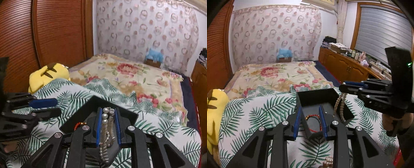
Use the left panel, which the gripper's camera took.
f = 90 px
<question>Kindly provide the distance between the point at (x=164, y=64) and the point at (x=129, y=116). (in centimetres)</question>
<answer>191.2 centimetres.</answer>
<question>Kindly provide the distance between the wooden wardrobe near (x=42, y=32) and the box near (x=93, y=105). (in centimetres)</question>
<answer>88.8 centimetres.</answer>
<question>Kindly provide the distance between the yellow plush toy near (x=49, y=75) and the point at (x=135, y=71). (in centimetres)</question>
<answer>91.0 centimetres.</answer>
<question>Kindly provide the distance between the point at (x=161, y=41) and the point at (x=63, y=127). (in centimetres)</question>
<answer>200.2 centimetres.</answer>
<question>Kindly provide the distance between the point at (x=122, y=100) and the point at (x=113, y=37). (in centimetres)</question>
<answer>172.1 centimetres.</answer>
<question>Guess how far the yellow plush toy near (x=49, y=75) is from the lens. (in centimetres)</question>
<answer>62.1 centimetres.</answer>
